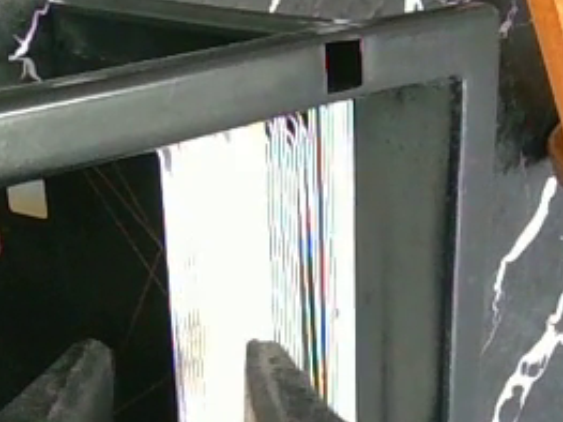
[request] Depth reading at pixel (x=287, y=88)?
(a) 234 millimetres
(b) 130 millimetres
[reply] (b) 130 millimetres
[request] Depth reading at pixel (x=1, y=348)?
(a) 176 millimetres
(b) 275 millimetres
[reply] (a) 176 millimetres
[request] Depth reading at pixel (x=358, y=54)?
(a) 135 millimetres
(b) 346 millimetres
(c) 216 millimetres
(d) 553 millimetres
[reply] (a) 135 millimetres
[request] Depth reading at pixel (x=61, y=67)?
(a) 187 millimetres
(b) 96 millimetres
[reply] (a) 187 millimetres
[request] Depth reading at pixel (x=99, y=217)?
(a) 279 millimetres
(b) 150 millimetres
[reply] (b) 150 millimetres
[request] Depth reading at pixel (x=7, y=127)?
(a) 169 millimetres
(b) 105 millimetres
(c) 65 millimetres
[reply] (b) 105 millimetres
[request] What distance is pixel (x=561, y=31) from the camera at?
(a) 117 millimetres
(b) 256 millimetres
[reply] (b) 256 millimetres
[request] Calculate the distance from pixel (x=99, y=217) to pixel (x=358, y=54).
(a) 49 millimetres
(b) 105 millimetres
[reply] (a) 49 millimetres
